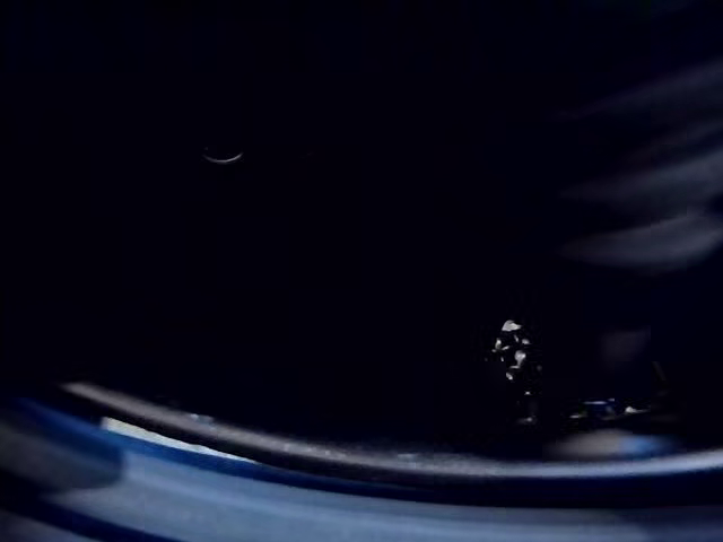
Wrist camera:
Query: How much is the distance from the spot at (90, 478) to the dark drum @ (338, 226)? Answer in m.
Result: 0.067 metres
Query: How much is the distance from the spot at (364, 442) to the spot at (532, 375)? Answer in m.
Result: 0.036 metres
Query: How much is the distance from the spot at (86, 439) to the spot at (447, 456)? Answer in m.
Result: 0.045 metres
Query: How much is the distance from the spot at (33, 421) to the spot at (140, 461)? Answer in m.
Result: 0.028 metres
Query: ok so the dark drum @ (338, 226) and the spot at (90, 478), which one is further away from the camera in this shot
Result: the dark drum @ (338, 226)
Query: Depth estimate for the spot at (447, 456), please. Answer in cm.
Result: 4.7 centimetres
